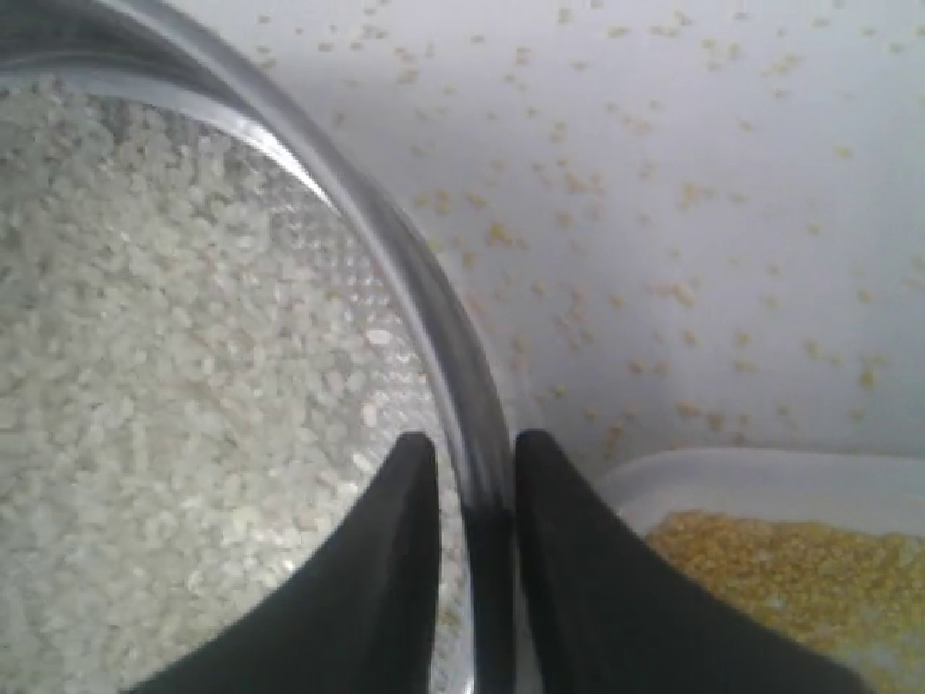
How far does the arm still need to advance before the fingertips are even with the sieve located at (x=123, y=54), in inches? 2.1 inches
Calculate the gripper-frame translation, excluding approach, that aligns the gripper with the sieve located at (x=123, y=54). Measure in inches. left: 2.6 inches / up: 2.8 inches
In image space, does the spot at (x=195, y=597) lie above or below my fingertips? below
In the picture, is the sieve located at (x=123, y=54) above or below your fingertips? above
